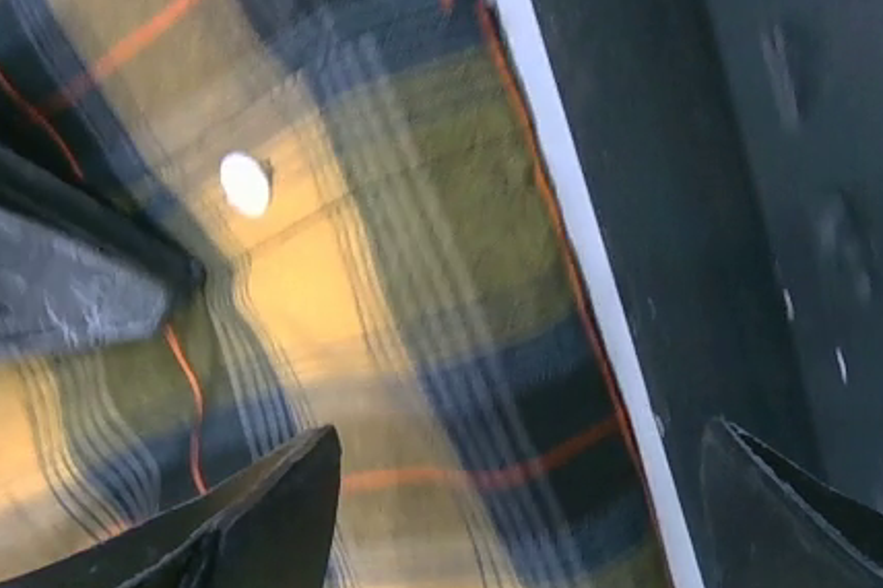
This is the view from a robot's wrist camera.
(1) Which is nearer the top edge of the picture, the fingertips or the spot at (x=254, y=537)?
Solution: the fingertips
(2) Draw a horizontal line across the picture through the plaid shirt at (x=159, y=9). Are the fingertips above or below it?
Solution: below
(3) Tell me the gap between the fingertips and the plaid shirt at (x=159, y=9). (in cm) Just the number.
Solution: 11.4
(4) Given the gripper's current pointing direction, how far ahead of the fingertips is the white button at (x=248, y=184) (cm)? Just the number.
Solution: 5.5
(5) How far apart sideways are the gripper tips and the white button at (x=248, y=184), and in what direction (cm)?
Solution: 5.8 left
